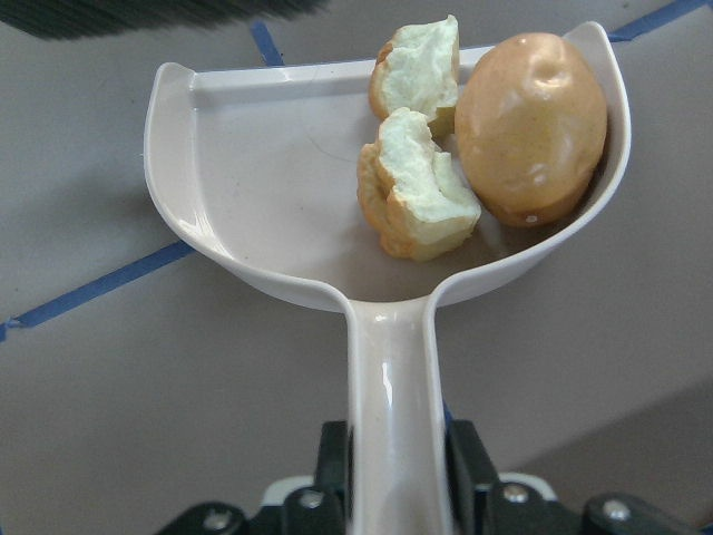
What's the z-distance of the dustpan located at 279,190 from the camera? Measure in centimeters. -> About 28 cm from the camera.
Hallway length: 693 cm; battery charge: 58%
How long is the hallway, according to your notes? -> 693 cm
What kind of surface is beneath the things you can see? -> A plain grey surface with blue tape
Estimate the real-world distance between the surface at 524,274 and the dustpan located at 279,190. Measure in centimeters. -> It comes to 14 cm.
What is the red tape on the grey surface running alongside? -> The tape on the grey surface is blue, not red.
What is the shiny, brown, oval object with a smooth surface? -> It looks like a whole potato, possibly a fake one.
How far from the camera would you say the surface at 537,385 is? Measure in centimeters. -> 26 cm.
